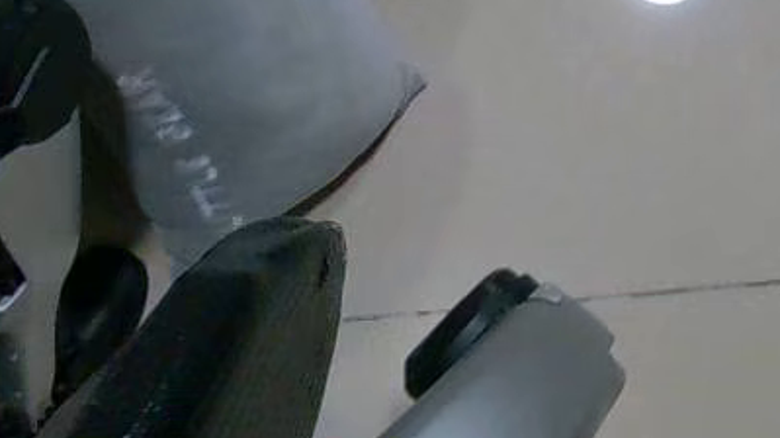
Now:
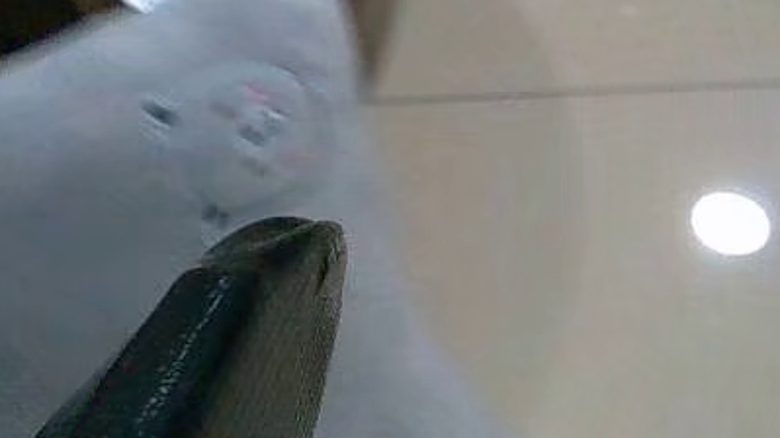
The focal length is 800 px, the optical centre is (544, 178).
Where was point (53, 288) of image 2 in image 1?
out of view
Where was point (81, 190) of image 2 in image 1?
out of view
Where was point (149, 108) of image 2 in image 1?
out of view
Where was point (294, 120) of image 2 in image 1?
out of view
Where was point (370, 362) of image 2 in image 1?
out of view
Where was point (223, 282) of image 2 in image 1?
on the gripper
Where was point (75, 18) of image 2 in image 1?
out of view
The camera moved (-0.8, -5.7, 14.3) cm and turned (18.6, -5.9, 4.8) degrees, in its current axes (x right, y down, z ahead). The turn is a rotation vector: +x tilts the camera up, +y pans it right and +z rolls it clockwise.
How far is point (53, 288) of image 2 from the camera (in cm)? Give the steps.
In image 1: out of view, so can't triangulate
Depth ≈ 34.1 cm
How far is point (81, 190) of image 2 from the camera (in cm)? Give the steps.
In image 1: out of view, so can't triangulate
Depth ≈ 33.9 cm
